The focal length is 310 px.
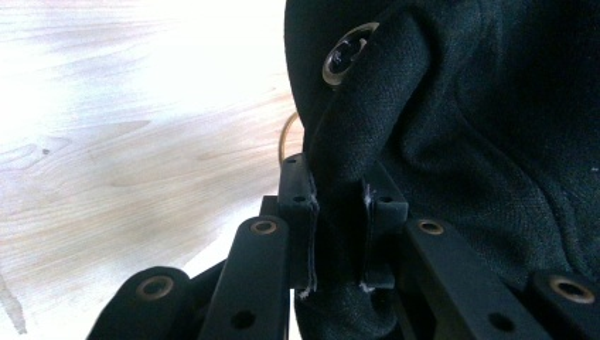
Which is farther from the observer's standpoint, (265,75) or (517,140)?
(265,75)

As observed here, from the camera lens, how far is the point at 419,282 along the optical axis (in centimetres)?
6.5

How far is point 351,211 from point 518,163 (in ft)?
0.200

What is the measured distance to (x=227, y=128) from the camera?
0.380 m

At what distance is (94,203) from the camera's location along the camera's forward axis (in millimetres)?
288

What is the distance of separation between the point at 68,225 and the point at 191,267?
4.80 inches

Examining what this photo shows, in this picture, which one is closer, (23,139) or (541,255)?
(541,255)

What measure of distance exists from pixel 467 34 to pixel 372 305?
0.086 m

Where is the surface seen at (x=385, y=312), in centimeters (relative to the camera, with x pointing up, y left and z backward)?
(-4.3, -2.6, -9.2)

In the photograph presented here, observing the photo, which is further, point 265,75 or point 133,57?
point 265,75

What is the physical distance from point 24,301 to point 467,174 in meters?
0.337

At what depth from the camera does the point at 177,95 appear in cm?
34.8

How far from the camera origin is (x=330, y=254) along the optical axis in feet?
0.290

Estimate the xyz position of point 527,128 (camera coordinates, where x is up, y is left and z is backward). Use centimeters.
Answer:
(1.4, -7.8, -10.4)

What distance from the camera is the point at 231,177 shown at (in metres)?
0.375

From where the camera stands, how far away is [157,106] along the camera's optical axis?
334mm

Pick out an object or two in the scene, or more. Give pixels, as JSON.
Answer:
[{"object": "metal eyelet", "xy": [347, 64]}]

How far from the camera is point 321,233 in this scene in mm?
89
